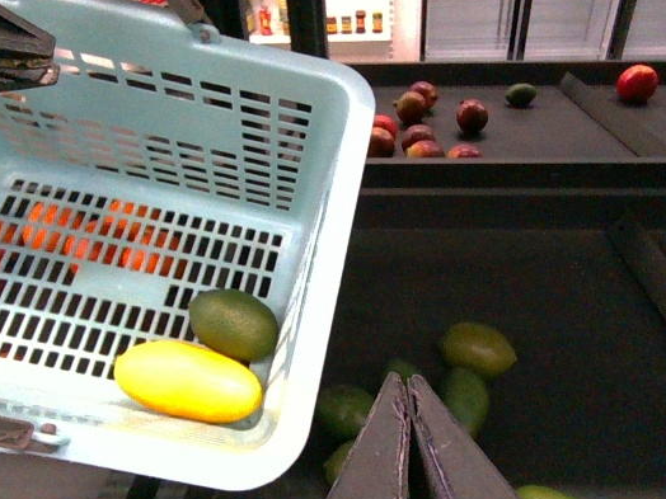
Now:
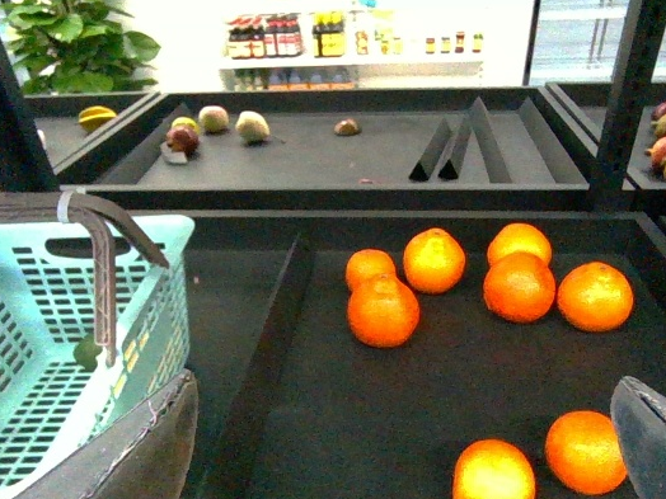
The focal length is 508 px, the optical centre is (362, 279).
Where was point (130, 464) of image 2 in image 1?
on the gripper
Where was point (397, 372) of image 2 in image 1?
hidden
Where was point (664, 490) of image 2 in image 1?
on the gripper
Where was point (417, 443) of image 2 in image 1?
hidden
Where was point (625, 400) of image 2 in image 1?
on the gripper
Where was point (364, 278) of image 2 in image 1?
hidden
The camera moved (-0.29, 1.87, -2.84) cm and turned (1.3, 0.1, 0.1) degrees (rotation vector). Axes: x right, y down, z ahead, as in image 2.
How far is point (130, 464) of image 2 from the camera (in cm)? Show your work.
In image 1: it moves with the camera, so can't triangulate
Depth by eye: about 7.5 cm
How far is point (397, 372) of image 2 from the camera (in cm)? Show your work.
In image 1: hidden, so can't triangulate
Depth by eye: about 67.1 cm
